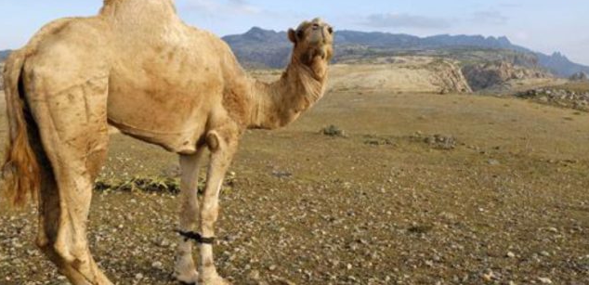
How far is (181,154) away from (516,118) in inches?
1341

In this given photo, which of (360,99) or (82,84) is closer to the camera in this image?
(82,84)

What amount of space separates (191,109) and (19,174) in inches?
74.6

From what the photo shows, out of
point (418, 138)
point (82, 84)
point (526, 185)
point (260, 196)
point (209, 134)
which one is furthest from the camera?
point (418, 138)

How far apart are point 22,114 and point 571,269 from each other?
8.53 meters

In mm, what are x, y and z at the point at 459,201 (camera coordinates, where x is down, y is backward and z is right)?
(1563, -15504, 4335)

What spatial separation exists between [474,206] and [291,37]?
9.09 m

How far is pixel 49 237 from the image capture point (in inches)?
239

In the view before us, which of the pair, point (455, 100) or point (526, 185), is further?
point (455, 100)

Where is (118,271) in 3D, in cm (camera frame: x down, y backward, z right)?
(183, -846, -250)

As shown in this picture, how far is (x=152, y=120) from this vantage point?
6.41 m

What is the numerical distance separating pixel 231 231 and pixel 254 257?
68.7 inches

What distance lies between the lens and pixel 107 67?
233 inches

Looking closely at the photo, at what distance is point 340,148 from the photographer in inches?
942

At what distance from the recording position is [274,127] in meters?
8.18

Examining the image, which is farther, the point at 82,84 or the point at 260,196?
the point at 260,196

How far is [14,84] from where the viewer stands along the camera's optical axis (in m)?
5.56

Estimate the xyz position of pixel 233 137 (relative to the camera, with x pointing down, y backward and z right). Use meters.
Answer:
(-0.06, -7.41, -0.76)

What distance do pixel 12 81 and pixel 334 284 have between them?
4947mm

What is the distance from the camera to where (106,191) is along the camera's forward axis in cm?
1327

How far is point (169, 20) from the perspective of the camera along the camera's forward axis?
258 inches

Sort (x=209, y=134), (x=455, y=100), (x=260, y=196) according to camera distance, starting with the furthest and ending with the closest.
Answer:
(x=455, y=100), (x=260, y=196), (x=209, y=134)

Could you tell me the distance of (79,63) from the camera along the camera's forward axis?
5695 millimetres
